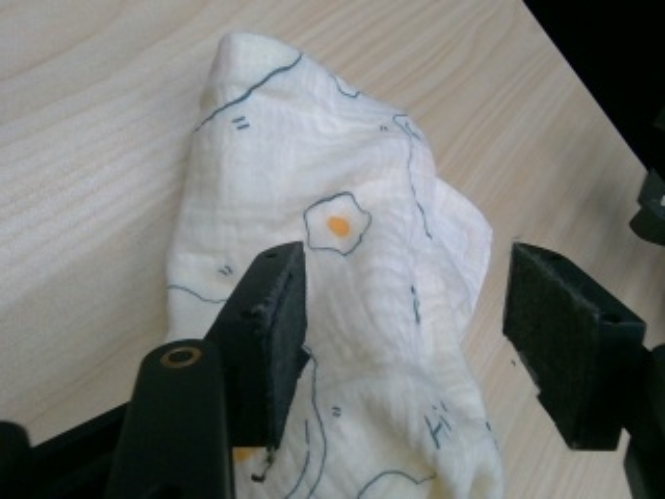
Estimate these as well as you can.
**Estimate, in the real 3D scene, the distance from point 314,34 to the cloth seen at 343,312. Measure in cm.**
15.5 cm

**Check if point 7,371 is closer to camera than point 400,152. Reply YES or NO.**
YES

**What's the range from the camera to the cloth seen at 343,312 (cm)?**
14.9 cm

**what depth is point 593,240 at
Measure in cm.**
29.1 cm

